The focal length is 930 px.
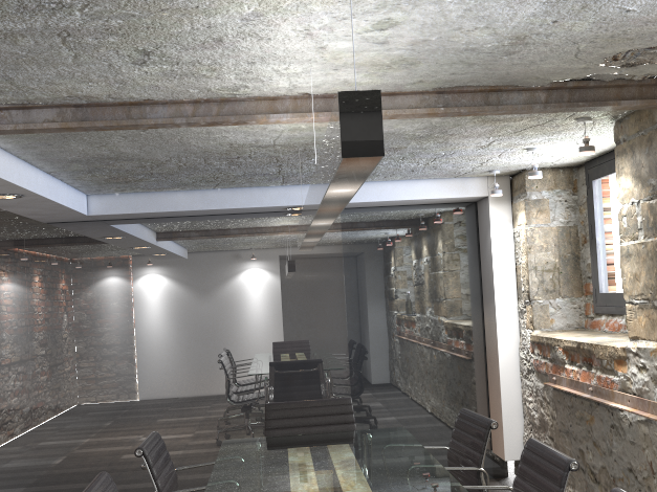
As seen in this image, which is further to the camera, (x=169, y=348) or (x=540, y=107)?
(x=169, y=348)

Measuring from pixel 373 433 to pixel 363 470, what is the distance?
0.92 metres

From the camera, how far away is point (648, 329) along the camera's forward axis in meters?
4.10

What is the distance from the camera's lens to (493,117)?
4.15 m

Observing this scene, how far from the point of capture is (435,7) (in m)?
2.49

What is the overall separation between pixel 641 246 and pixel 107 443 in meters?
4.04

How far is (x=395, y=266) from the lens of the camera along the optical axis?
21.9 feet

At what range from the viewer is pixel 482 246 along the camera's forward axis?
6.62 metres

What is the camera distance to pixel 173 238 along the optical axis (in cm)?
663

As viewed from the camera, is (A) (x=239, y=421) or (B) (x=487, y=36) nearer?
(B) (x=487, y=36)

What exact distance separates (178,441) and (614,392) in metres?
3.28

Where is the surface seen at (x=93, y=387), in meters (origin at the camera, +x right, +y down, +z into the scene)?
(-1.63, 0.99, 6.54)

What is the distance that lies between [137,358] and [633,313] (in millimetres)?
3620

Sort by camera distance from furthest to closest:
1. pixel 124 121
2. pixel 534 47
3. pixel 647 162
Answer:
pixel 647 162
pixel 124 121
pixel 534 47

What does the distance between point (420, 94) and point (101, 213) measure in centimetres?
326

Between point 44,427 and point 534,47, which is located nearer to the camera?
point 534,47

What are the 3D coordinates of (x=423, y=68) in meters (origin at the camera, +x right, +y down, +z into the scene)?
(0.32, -0.60, 3.16)

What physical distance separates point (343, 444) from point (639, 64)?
212cm

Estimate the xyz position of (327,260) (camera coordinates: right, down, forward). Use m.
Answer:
(-0.01, 0.10, 6.68)

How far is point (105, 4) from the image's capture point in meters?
2.34

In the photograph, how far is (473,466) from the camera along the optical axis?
3864 mm

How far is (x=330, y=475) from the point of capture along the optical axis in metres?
3.53

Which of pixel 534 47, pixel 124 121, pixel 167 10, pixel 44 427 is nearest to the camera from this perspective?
pixel 167 10
